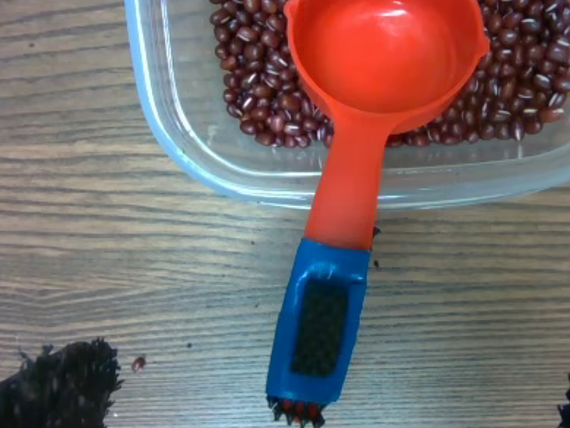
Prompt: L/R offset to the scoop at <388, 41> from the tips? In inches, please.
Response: right by 0.5 in

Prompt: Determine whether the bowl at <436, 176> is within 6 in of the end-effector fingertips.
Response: yep

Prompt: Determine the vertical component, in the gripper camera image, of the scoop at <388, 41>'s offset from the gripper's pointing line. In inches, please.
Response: up by 2.0 in

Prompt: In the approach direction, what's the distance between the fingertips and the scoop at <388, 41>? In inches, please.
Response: 4.0 in

